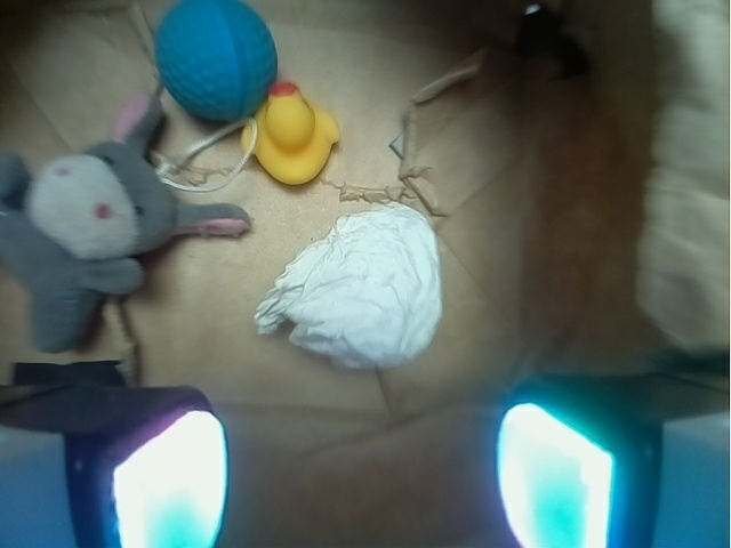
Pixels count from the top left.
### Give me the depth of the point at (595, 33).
97 mm, roughly.

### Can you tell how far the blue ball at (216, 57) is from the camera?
Somewhere near 110 mm.

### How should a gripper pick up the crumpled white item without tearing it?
Close the fingers gently around its bunched-up middle and lift it slowly.

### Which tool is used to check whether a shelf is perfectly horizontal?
A spirit level

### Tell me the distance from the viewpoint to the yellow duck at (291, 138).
128 mm, roughly.

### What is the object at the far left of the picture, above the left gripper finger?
A grey plush animal

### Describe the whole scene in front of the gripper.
Several small items, including a soft toy, a ball, a rubber duck and a crumpled white wad, lie on a brown, paper-like surface with creases and torn spots. Two glowing gripper fingers show at the bottom of the view, and the right side is darker and blurrier.

